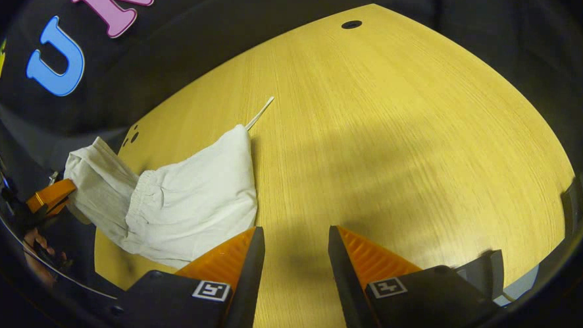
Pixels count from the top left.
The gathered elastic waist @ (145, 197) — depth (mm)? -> 345
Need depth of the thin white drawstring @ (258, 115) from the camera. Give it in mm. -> 359
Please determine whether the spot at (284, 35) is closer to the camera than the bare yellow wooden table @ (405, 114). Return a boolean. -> False
